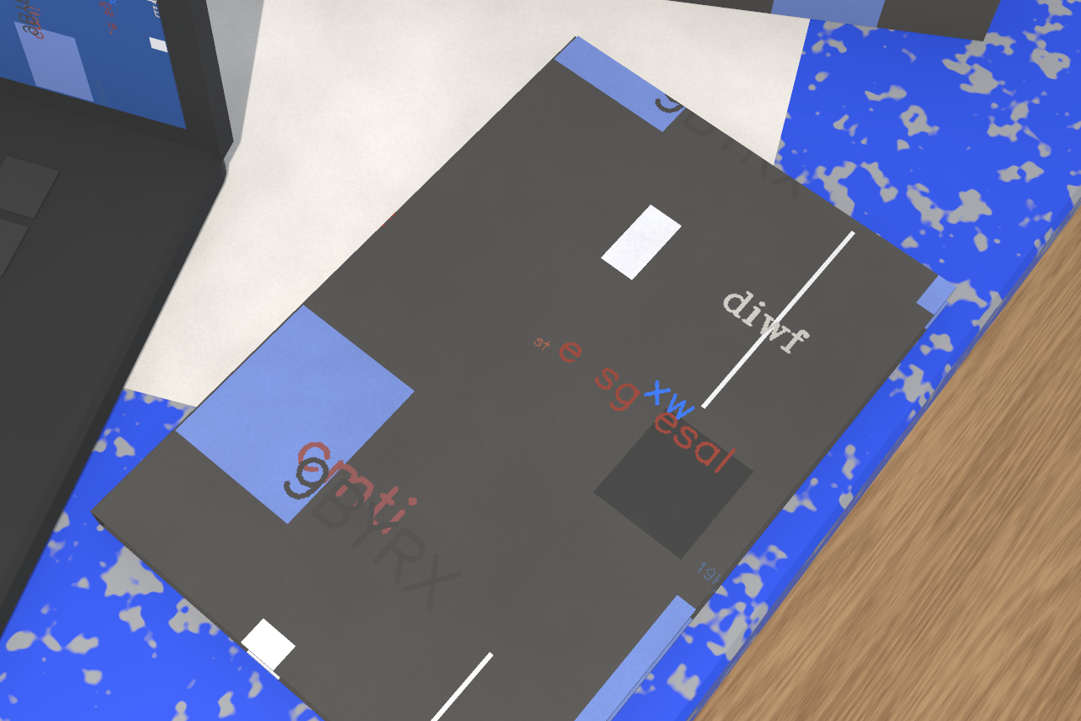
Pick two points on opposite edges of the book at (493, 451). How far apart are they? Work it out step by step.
Real span ≈ 19.4 cm
Edge pixels: (287, 687), (755, 153)
Apparent span = sqrt((755 - 287)^2 + (687 - 153)^2) = 710 px
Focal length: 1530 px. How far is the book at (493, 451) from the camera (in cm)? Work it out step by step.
Distance from the camera = focal length * real span / apparent span = 1530 * 19.4 / 710 = 41.8 cm
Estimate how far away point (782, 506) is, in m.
0.393
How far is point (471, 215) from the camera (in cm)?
42.1
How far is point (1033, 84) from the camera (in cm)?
45.4
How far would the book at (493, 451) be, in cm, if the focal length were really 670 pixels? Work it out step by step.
Distance from the camera = focal length * real span / apparent span = 670 * 19.4 / 710 = 18.3 cm
